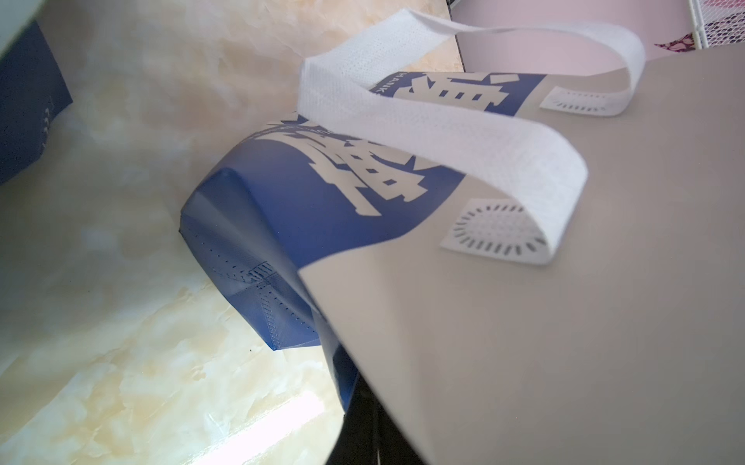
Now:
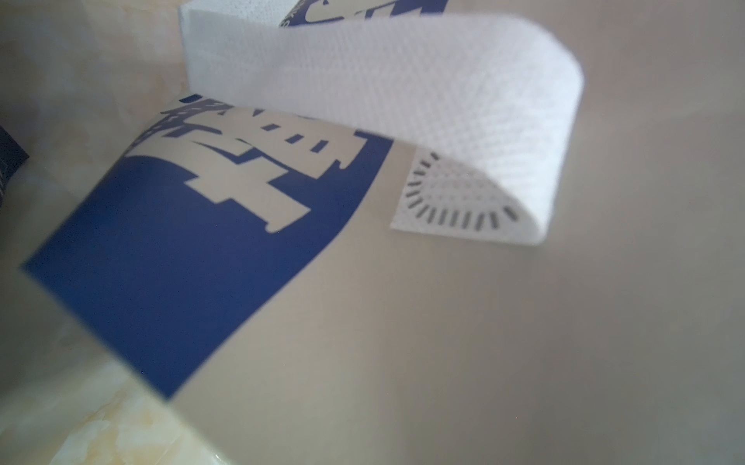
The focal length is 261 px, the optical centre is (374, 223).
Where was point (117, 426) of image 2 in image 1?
[127, 371]
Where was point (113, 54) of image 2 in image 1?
[168, 24]
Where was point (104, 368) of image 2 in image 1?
[122, 315]
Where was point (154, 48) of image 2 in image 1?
[205, 25]
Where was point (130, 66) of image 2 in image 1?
[181, 38]
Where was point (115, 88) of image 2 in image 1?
[166, 56]
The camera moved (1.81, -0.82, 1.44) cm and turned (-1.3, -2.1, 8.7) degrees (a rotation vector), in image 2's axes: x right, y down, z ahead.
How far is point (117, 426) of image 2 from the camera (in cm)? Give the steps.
In image 1: (127, 371)
Lens distortion: small, but non-square pixels can throw off triangulation
Depth ~ 14.9 cm
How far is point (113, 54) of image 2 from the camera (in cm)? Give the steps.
In image 1: (168, 24)
Lens distortion: small, but non-square pixels can throw off triangulation
Depth ~ 19.1 cm
